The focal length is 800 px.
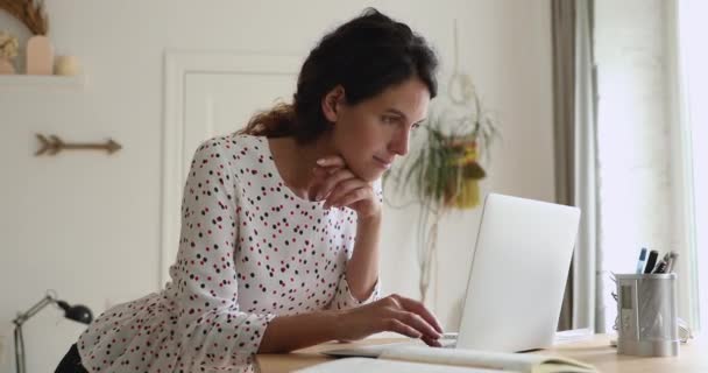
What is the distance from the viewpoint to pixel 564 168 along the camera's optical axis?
3721 mm

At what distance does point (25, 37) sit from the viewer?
3715 mm

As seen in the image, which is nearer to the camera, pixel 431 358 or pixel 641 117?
pixel 431 358

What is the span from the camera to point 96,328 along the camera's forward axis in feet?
5.10

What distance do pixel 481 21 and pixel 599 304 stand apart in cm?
152

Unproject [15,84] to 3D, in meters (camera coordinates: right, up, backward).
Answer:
(-1.53, 0.46, -3.64)

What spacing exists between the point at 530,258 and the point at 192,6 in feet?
9.56

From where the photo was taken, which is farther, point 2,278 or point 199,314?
point 2,278

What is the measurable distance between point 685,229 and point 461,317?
216 centimetres

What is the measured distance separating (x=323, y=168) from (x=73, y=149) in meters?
2.51

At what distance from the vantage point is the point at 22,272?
142 inches

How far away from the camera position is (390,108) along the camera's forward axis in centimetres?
145

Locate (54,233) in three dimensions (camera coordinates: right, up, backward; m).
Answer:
(-1.36, -0.21, -3.65)

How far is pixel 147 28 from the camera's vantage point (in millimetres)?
3789

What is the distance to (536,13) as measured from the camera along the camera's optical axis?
4.04 metres

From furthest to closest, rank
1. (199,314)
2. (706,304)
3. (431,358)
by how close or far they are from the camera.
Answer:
(706,304), (199,314), (431,358)

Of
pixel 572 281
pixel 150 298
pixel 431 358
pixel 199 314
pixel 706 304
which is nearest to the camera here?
pixel 431 358

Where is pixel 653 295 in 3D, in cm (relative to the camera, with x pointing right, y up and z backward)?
(48, -17, -129)

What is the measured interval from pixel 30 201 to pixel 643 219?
8.69 feet

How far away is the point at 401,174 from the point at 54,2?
181cm

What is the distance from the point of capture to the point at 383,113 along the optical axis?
4.77 ft

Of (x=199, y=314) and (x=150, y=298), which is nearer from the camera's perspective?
(x=199, y=314)

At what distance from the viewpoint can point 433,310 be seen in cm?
388
